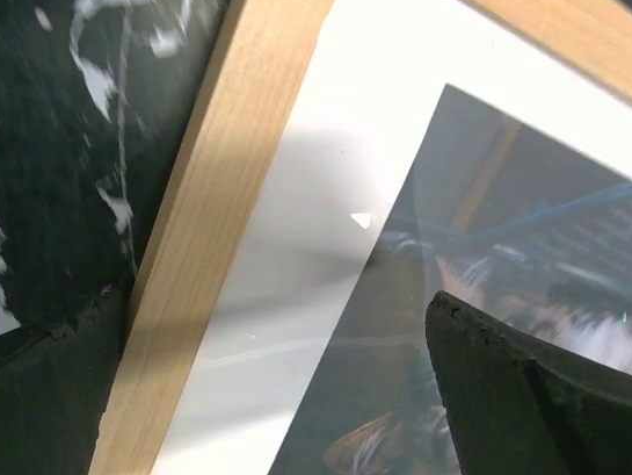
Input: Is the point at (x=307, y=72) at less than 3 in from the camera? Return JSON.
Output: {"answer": false}
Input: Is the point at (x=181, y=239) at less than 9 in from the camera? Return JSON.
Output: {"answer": true}
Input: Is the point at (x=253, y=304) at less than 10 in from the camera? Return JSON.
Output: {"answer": true}
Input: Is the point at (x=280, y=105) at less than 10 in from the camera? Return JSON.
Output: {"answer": true}
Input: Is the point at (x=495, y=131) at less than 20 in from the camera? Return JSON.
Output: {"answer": true}
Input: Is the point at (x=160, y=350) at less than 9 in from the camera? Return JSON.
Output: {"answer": true}
